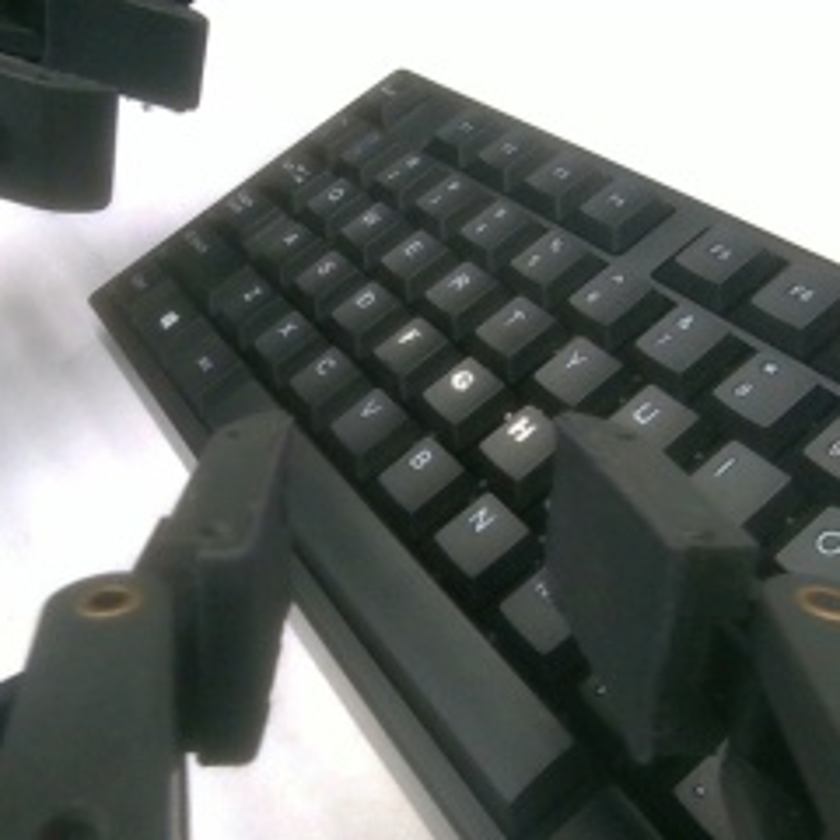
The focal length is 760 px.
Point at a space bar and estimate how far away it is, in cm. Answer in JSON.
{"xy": [505, 743], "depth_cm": 12.1}
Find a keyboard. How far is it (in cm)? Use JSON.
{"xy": [442, 285], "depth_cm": 18.4}
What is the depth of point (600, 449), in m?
0.09
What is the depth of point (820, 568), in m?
0.12
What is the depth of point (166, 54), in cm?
19.4
